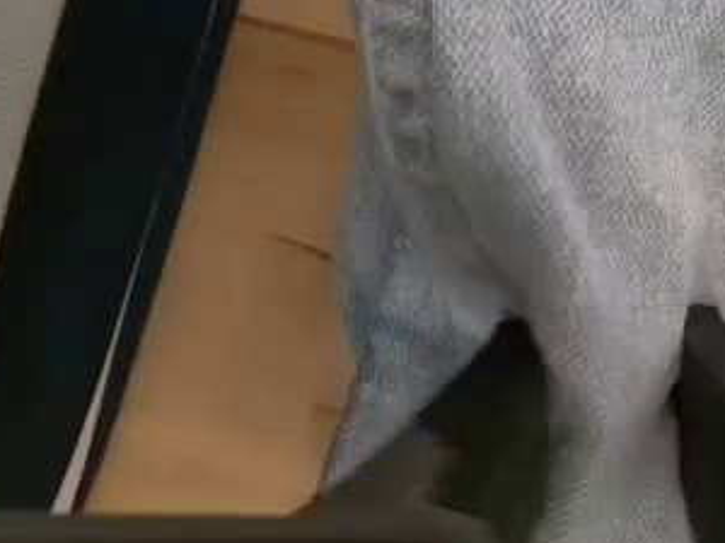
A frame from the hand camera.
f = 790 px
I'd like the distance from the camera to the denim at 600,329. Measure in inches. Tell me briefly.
That's 3.5 in.
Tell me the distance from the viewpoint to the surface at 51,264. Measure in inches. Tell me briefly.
The camera is 5.4 in from the surface at 51,264.
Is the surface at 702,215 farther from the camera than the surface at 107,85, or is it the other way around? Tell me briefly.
It would be the surface at 107,85.
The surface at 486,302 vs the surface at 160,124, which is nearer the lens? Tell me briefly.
The surface at 486,302, I think.
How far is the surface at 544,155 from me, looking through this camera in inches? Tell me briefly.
Roughly 3.5 in from the viewpoint.
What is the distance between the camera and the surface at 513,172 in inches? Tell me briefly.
Looks like 3.5 in.
